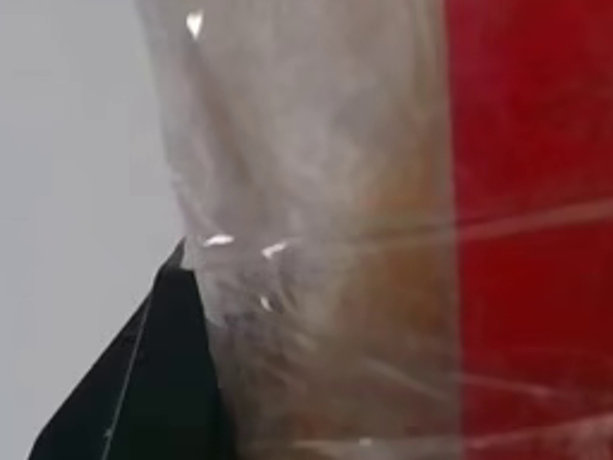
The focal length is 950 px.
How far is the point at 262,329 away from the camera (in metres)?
0.065

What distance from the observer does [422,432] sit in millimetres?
63

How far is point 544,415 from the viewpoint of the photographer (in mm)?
61

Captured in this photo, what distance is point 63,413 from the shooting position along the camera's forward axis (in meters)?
0.068

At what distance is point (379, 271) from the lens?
0.200 ft

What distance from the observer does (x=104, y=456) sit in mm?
65

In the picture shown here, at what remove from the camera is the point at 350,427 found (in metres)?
0.065

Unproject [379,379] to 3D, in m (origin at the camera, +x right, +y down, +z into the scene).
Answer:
(0.005, 0.010, 0.063)

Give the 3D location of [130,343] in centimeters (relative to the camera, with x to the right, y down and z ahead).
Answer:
(-1.3, 0.8, 7.2)

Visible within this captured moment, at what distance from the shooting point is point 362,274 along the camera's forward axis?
6.1 centimetres

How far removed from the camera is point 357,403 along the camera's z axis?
6.4cm
